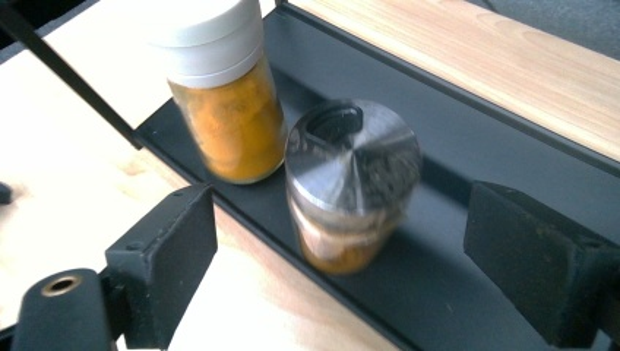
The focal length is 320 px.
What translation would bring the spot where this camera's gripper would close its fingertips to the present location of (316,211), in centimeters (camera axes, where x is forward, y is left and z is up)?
(2.4, 0.6, -0.9)

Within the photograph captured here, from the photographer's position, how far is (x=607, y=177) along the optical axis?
24.8cm

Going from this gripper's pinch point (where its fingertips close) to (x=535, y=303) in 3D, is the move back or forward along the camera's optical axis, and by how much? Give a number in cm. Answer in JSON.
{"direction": "back", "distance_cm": 3.8}

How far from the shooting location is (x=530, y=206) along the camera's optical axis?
8.0 cm

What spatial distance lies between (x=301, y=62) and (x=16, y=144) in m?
0.280

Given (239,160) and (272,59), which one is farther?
(272,59)

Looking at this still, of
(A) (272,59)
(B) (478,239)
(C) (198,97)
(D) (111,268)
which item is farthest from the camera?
(A) (272,59)

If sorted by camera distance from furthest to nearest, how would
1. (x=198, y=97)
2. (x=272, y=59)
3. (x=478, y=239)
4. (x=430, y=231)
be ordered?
(x=272, y=59) > (x=430, y=231) > (x=198, y=97) > (x=478, y=239)

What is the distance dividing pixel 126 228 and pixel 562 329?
27.4 cm

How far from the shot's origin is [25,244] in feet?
0.824

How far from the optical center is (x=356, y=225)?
0.447 ft

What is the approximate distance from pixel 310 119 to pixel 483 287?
17.3 cm

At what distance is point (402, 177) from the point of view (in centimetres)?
13.2

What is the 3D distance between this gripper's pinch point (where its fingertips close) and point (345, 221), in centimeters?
2.6

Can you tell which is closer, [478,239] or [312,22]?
[478,239]

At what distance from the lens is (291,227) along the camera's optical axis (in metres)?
0.240

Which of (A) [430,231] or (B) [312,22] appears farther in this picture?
(B) [312,22]

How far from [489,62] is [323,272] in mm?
266

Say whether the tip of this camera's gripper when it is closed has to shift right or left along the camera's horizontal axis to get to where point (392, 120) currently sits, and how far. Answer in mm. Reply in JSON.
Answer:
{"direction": "right", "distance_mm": 29}

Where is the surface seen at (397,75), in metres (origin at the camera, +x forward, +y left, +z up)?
(0.307, -0.085, 0.097)

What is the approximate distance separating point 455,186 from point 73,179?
32.3cm

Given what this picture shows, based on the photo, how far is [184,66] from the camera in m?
0.156

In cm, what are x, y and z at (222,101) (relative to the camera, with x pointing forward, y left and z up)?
(18.2, 4.9, 4.2)

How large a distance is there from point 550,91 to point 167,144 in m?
0.356

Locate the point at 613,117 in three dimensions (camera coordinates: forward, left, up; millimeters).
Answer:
(282, -271, 52)

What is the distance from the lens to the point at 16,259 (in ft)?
0.807

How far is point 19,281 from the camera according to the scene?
9.40 inches
